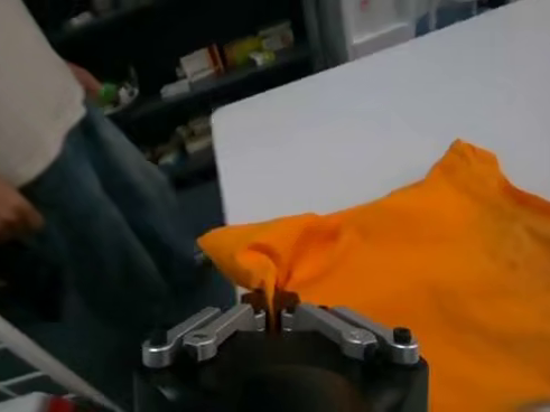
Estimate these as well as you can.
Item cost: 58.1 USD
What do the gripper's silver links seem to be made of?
Metal

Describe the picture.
A gripper holds a piece of orange cloth at the edge of a white table, with a person standing to the left and dark shelves behind.

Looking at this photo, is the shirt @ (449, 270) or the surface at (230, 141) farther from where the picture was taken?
The surface at (230, 141)

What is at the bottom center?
It is a robotic gripper with black and silver parts.

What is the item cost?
58.1 USD

